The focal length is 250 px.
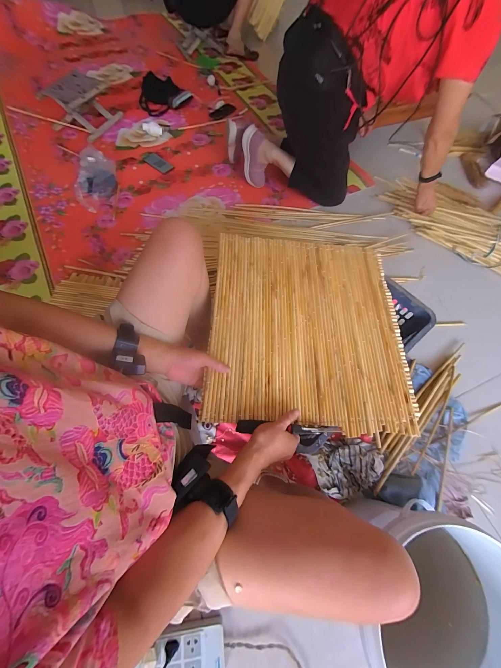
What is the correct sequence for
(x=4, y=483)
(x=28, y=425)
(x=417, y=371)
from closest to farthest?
(x=4, y=483), (x=28, y=425), (x=417, y=371)

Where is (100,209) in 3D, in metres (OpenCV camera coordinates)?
(-0.670, -0.557, 1.140)

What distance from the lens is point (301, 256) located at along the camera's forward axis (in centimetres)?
67.1

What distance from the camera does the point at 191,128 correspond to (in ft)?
4.60

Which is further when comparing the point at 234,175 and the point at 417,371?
the point at 234,175

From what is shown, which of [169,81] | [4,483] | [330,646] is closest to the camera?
[4,483]

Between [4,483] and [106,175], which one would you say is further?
[106,175]

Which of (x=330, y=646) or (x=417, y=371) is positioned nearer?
(x=330, y=646)

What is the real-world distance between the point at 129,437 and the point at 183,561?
0.16 metres

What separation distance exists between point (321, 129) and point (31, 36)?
7.283 ft

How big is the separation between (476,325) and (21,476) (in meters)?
1.31

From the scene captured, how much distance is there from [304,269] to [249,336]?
0.790 ft

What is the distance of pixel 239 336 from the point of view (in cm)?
55.7

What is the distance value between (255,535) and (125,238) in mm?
1141

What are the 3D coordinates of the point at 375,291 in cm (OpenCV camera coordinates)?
(31.9, -10.7, 64.7)

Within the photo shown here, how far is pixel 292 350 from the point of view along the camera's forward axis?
55.9cm

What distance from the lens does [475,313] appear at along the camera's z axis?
99.1 centimetres

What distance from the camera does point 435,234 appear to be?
112.8 cm

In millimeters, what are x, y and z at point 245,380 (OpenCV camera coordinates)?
(-11, 94, 516)

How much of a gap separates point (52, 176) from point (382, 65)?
1.38 metres

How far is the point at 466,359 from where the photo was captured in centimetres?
91.6

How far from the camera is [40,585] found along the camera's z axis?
0.580 feet

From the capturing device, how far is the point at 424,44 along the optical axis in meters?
0.66
